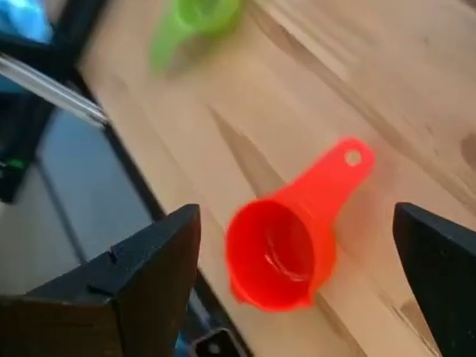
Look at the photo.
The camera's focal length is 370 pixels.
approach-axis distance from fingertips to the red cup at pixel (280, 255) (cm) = 16.5
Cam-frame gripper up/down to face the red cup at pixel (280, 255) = down
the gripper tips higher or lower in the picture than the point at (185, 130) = lower
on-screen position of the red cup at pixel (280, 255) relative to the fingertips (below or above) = below
